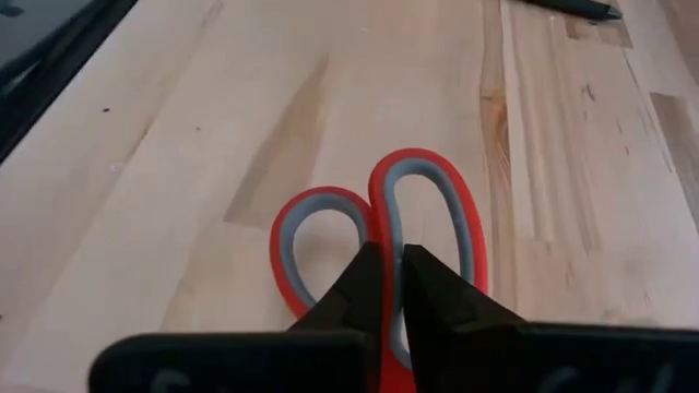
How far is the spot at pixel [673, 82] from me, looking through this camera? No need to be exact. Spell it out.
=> twenty-two centimetres
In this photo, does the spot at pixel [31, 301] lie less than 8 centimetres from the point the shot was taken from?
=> no
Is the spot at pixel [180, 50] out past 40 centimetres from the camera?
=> no
